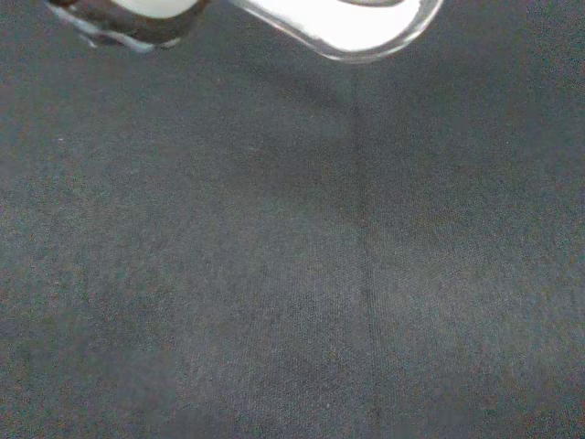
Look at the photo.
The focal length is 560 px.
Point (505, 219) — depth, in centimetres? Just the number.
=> 20.6
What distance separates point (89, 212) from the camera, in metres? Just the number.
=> 0.179
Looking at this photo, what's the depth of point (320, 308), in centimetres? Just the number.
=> 16.7
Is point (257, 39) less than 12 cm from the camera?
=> No
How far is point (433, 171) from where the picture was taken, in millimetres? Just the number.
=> 218
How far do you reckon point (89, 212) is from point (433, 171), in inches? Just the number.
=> 5.0
